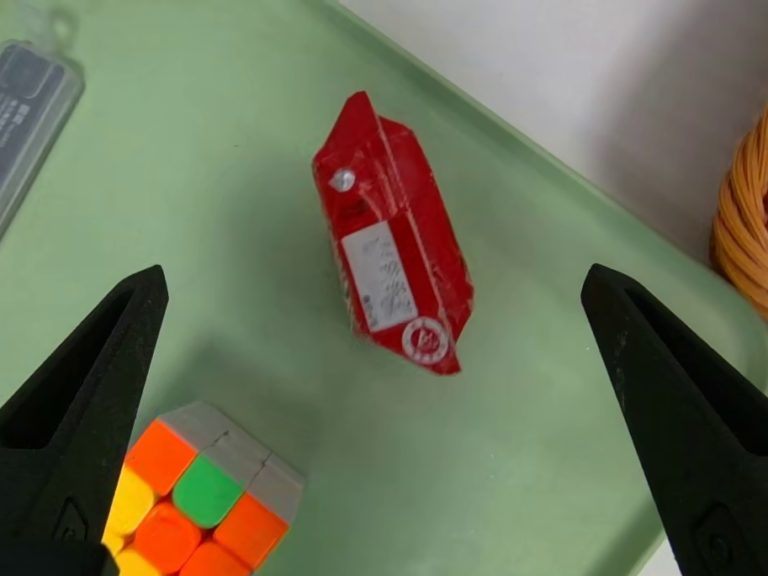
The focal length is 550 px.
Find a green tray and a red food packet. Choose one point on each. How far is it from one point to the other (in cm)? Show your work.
Green tray: pixel (476, 497), depth ≈ 21.8 cm
Red food packet: pixel (405, 276), depth ≈ 13.7 cm
Offset across the image ≈ 9.3 cm
Depth offset = 21.8 − 13.7 = 8.1 cm
Distance = √(offset across the image² + depth offset²) = √(9.3² + 8.1²) = 12.3 cm
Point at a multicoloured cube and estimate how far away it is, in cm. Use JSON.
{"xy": [207, 490], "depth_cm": 16.9}
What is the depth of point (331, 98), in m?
0.24
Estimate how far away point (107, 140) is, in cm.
24.2
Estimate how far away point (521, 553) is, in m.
0.21
